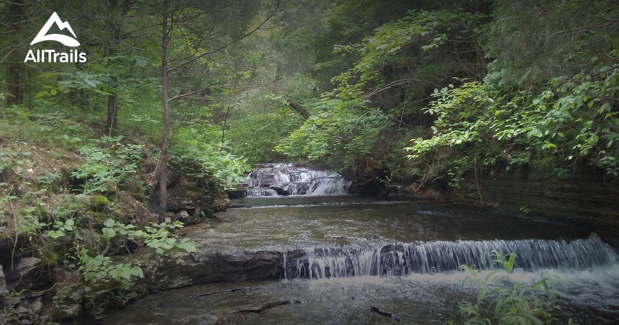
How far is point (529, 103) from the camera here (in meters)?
6.49

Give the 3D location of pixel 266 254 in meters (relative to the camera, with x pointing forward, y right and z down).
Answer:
(6.88, -0.81, 1.74)

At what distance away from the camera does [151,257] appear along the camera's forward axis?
6.24 m

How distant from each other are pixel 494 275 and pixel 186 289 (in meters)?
5.76

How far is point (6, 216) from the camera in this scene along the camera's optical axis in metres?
4.38

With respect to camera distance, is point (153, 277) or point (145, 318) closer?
point (145, 318)

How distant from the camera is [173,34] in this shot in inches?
294

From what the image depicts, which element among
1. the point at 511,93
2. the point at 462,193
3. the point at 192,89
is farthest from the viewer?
the point at 462,193

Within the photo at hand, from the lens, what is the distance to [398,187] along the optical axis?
14.3 meters

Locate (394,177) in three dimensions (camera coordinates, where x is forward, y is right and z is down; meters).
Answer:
(15.09, 3.56, 0.61)

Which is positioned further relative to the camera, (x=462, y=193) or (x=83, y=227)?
(x=462, y=193)

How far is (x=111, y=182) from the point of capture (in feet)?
21.0

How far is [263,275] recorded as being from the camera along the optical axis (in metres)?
6.73

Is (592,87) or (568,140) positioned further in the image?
(568,140)

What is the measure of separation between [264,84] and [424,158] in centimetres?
763

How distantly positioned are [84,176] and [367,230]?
228 inches

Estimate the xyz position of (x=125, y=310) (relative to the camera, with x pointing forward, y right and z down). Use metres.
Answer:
(5.16, -2.62, 2.11)

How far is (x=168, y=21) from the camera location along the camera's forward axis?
272 inches

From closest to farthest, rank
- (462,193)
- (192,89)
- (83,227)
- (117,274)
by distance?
1. (117,274)
2. (83,227)
3. (192,89)
4. (462,193)

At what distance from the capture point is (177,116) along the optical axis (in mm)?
9562

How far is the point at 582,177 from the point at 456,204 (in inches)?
162

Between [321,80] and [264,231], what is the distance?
9.19 meters

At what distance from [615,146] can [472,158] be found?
4157 mm
